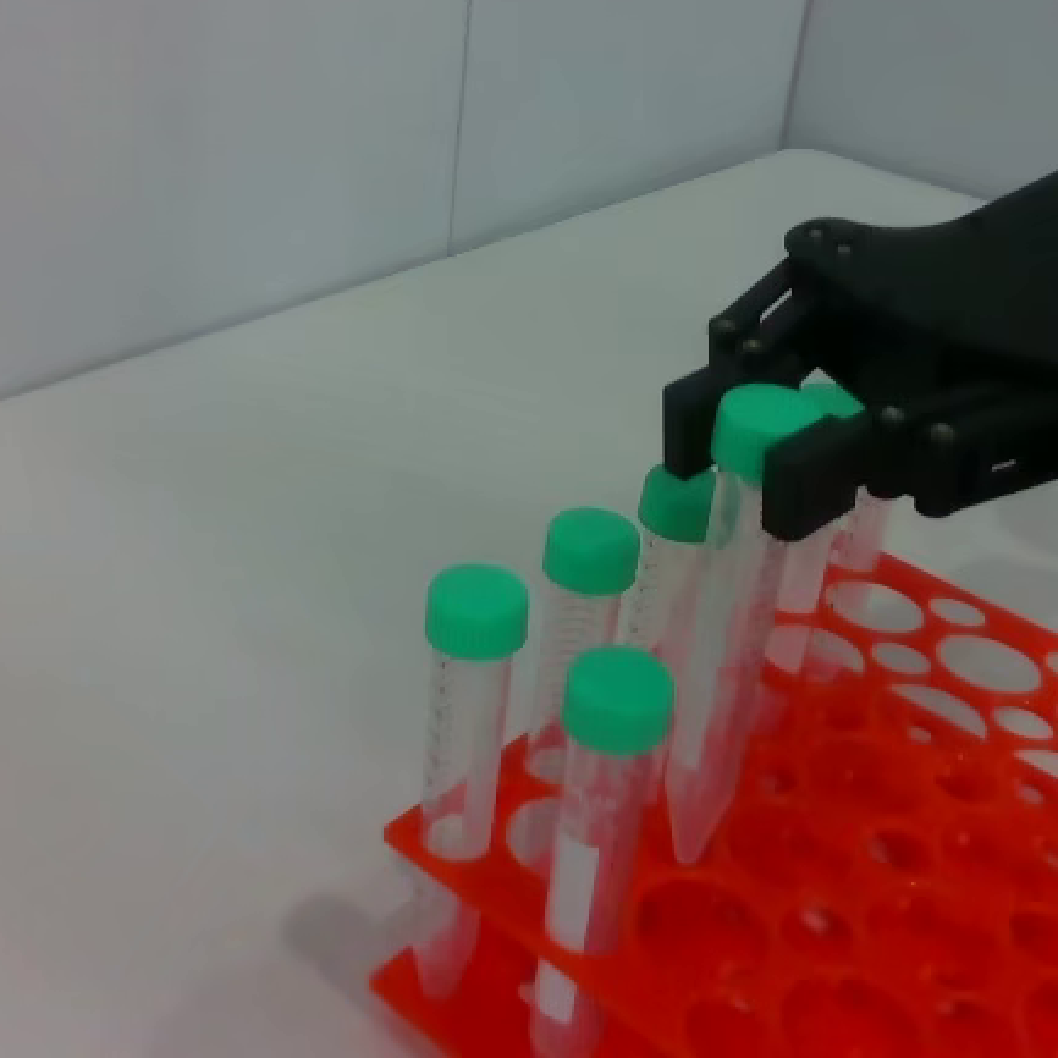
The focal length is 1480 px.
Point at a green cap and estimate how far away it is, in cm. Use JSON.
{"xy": [619, 704], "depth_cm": 27.8}
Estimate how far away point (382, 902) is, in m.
0.388
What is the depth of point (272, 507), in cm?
55.1
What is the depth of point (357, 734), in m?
0.445
